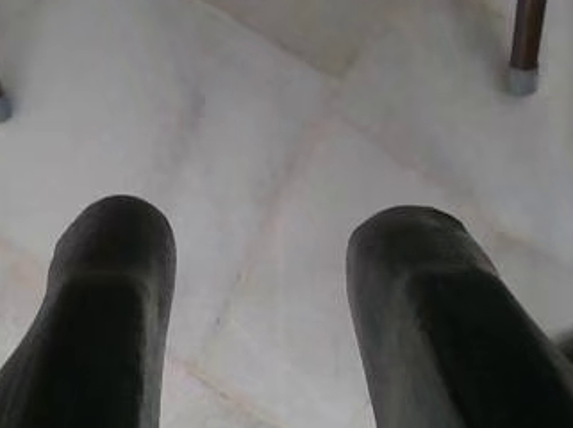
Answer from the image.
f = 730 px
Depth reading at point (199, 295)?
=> 0.631 m
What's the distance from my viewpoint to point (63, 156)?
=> 0.642 m
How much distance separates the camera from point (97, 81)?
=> 0.644 m
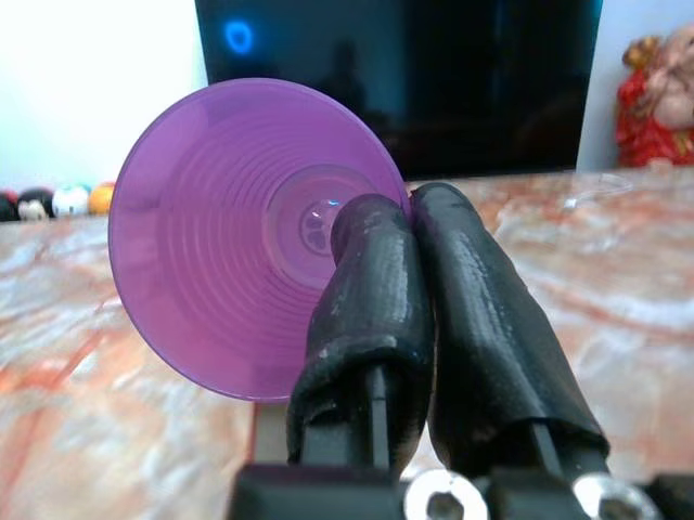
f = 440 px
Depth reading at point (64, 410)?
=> 0.337 m
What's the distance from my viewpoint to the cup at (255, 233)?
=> 0.144 m
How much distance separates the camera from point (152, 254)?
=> 0.121 m
